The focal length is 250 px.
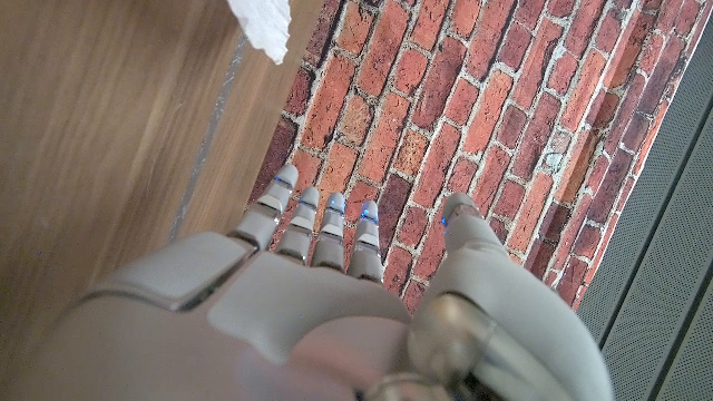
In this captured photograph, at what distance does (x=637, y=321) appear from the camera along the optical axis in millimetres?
1036

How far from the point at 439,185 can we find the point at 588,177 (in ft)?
1.268

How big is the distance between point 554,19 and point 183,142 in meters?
0.769

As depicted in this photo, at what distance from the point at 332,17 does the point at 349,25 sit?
0.036m

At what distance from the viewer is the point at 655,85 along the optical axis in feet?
2.051

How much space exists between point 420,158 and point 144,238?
1.593 ft

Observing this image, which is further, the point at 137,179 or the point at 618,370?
the point at 618,370

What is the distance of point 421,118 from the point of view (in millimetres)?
545

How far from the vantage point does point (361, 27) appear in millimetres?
508

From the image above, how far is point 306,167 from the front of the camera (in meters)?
0.522

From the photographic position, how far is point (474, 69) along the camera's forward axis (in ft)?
1.801

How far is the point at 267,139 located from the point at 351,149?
0.551 feet

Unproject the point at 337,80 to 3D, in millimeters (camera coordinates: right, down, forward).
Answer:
(-50, -247, 514)

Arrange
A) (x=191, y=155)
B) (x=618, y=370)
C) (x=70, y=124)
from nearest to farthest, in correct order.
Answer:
(x=70, y=124), (x=191, y=155), (x=618, y=370)

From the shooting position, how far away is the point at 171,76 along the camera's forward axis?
172 mm

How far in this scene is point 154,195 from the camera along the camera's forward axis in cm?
20.4

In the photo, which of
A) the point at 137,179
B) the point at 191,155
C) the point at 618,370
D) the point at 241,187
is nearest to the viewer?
the point at 137,179

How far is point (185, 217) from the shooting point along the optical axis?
272 mm

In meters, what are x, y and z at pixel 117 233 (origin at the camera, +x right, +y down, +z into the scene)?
(-0.177, 0.016, 0.180)

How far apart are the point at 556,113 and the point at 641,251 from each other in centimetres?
97.8

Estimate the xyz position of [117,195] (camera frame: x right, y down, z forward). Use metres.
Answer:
(-0.163, -0.009, 0.166)

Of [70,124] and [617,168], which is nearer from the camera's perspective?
[70,124]

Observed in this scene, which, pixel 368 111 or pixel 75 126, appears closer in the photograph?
pixel 75 126
